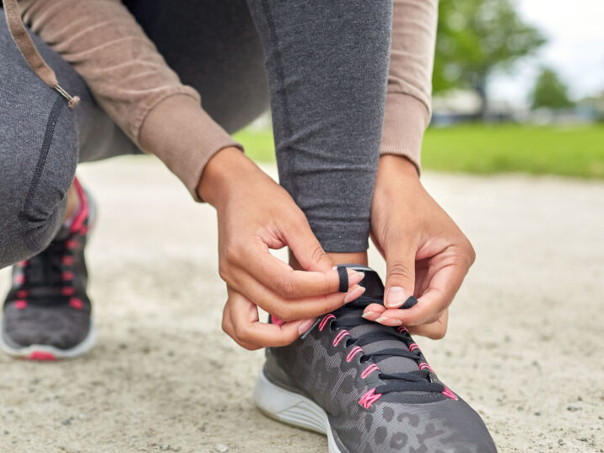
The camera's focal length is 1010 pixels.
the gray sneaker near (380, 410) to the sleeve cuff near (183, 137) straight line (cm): 28.9
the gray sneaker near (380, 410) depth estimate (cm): 81.4
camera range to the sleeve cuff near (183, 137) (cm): 89.4
